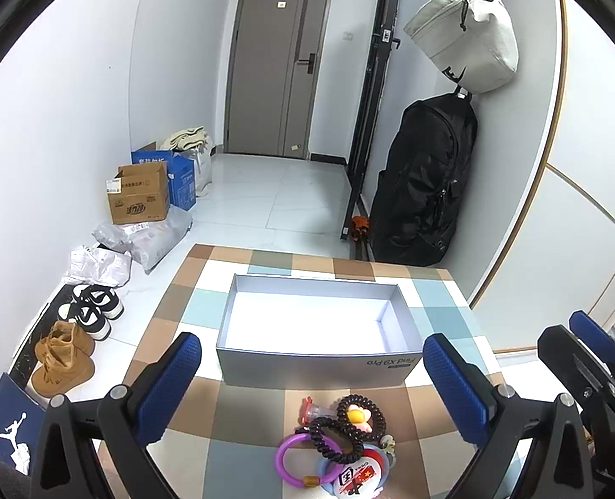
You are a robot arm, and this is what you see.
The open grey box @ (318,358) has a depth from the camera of 188 millimetres.
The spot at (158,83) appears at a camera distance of 1061 millimetres.
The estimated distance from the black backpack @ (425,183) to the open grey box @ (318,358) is 434 millimetres.
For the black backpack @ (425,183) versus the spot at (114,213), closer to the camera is the black backpack @ (425,183).
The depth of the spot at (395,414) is 201 millimetres.
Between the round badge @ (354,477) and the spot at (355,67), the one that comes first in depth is the round badge @ (354,477).
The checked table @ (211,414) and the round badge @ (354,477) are 131 millimetres apart.
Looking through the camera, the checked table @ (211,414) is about 182 millimetres away.
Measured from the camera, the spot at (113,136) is 829 millimetres away.
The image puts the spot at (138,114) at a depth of 985 millimetres.
